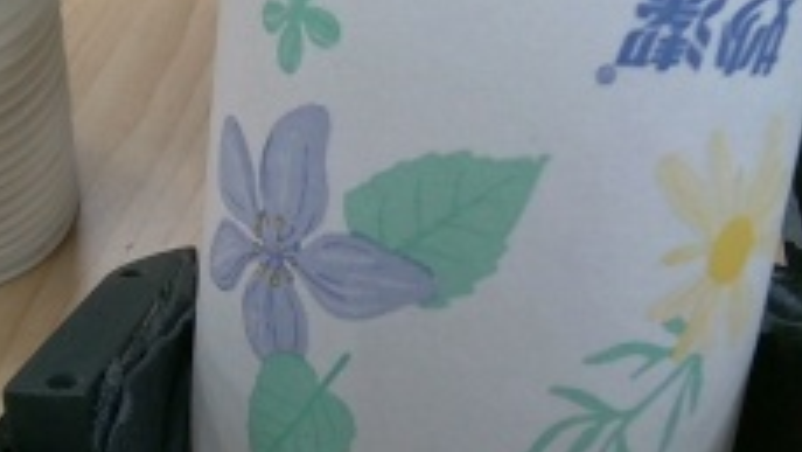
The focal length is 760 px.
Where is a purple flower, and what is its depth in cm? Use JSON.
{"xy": [362, 282], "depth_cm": 6.6}
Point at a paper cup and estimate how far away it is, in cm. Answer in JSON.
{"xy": [516, 43], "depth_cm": 5.8}
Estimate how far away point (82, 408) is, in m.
0.069
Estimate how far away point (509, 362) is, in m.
0.066
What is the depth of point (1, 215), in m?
0.187
